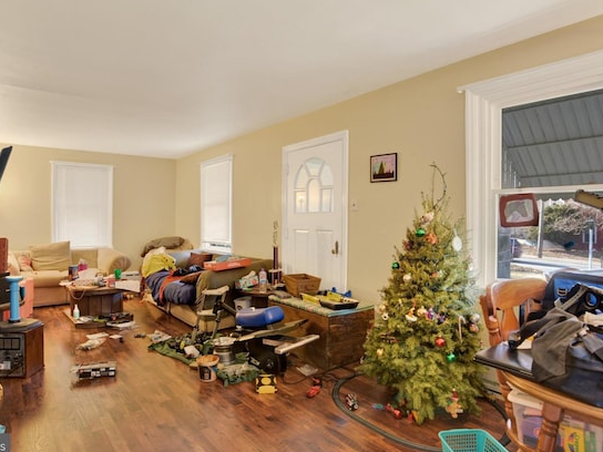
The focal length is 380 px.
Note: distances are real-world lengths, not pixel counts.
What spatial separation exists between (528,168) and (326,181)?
196 centimetres

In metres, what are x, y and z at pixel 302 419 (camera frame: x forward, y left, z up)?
(2.43, 0.00, -1.23)

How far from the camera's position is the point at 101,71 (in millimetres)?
3106

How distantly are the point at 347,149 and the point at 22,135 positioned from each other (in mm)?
4879

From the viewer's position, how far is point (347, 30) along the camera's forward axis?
8.15ft

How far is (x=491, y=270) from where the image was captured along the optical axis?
2905mm

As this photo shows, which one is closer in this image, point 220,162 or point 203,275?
point 203,275

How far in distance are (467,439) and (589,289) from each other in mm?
858

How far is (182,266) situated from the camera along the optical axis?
19.4ft

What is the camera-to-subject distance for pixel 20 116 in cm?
444

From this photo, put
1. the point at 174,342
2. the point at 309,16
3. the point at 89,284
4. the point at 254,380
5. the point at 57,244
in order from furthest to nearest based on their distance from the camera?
the point at 57,244
the point at 89,284
the point at 174,342
the point at 254,380
the point at 309,16

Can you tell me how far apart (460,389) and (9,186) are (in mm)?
7000

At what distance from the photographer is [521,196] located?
2.75 meters

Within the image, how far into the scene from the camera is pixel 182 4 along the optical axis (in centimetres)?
215

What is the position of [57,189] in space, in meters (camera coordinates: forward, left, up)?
(6.41, 4.24, 0.62)

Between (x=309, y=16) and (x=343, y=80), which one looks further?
(x=343, y=80)

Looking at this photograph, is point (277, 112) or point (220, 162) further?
point (220, 162)

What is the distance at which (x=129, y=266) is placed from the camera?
19.9 feet

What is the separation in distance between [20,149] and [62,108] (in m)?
2.75

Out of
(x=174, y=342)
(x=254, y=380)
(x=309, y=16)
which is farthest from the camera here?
(x=174, y=342)

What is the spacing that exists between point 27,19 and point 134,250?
5.48 m

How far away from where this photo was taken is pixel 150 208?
739cm

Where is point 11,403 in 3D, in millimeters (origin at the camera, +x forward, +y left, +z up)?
(2529, 1980, -1214)
